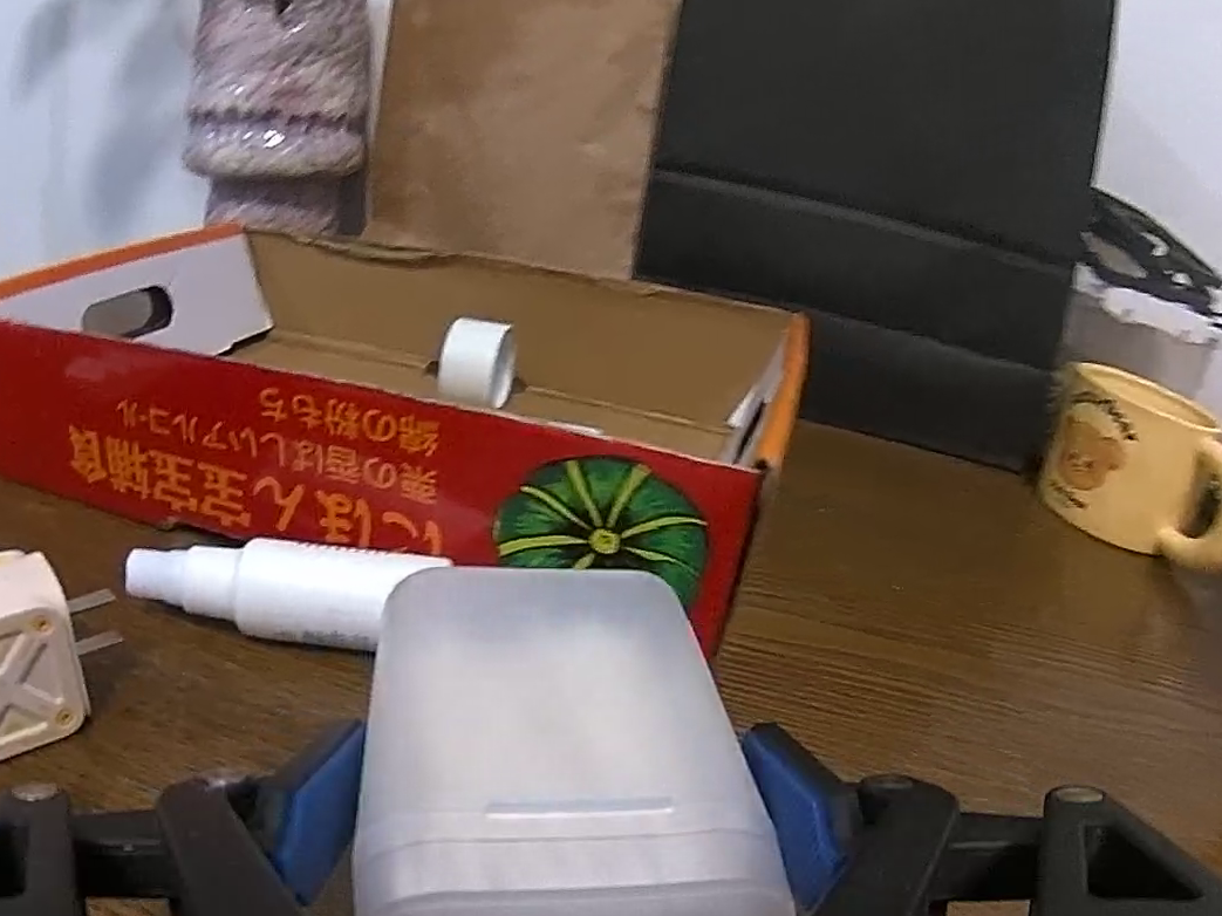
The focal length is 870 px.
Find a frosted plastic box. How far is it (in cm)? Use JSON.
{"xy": [559, 799], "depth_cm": 10.3}
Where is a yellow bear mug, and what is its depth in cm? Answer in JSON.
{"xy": [1132, 460], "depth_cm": 37.7}
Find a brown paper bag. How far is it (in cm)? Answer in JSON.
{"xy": [520, 90], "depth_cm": 51.6}
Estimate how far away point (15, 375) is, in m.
0.280
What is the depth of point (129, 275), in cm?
39.3
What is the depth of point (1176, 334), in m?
0.413
